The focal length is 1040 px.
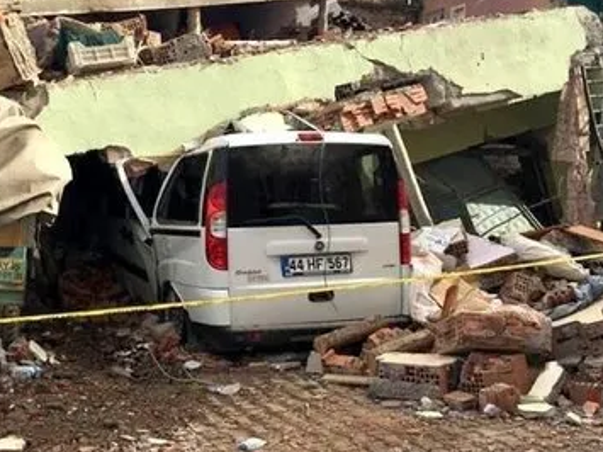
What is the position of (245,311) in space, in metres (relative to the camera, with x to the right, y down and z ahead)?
(-0.40, 0.61, 7.50)

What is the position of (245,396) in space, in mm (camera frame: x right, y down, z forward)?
(-370, 1106, 6856)

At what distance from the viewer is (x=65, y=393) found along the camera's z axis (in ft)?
22.4

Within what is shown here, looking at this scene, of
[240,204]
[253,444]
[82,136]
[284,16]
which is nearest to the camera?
[253,444]

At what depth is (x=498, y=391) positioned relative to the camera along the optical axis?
6.54 metres

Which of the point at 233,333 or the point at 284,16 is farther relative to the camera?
the point at 284,16

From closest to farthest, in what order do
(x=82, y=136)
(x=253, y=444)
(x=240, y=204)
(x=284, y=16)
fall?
(x=253, y=444) → (x=240, y=204) → (x=82, y=136) → (x=284, y=16)

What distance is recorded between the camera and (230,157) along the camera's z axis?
7.53 metres

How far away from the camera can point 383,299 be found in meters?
7.93

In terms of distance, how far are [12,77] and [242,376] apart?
3509 mm

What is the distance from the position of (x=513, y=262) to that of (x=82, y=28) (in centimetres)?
462

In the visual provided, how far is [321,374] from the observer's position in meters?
7.39

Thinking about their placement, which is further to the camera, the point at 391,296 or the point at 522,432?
the point at 391,296

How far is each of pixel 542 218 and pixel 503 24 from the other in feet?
8.27

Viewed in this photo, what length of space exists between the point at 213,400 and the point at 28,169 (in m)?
2.23

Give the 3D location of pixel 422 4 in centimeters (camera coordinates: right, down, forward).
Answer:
(272, -503, 2371)

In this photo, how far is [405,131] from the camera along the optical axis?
1184 centimetres

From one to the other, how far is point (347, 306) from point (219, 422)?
72.4 inches

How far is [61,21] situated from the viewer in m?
9.96

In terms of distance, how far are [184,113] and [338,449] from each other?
5139 mm

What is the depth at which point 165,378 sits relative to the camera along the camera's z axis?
7347mm

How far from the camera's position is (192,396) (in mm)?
6832

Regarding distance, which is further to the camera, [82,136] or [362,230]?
[82,136]
